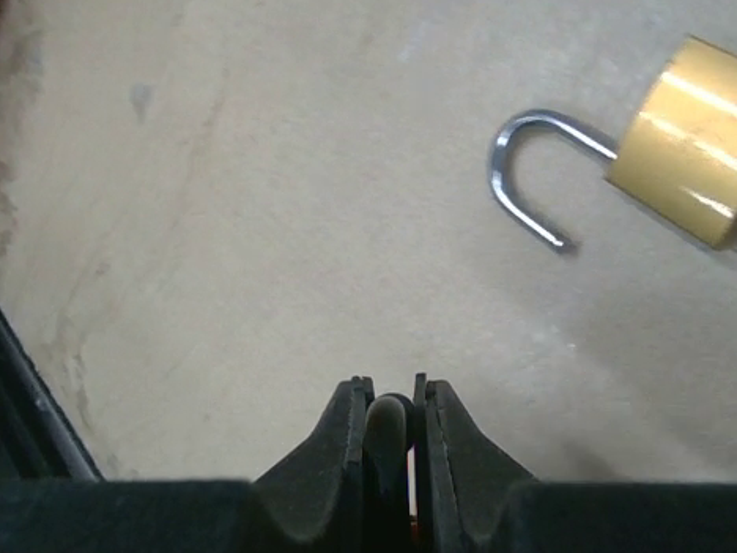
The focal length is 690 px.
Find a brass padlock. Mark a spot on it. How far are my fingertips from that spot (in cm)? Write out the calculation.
Where the fingertips would meet: pixel (400, 373), depth ≈ 14.8 cm
Brass padlock: pixel (723, 115), depth ≈ 14.1 cm
Forward = object depth - fingertip depth = 14.1 - 14.8 = -0.7 cm
Right of the fingertips ≈ 6.7 cm
Down from the fingertips ≈ -5.4 cm
Total distance = sqrt(forward^2 + right^2 + down^2) = sqrt((-0.7)^2 + 6.7^2 + (-5.4)^2) = 8.6 cm
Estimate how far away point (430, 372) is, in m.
0.210
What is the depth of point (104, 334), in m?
0.333
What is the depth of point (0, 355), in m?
0.422
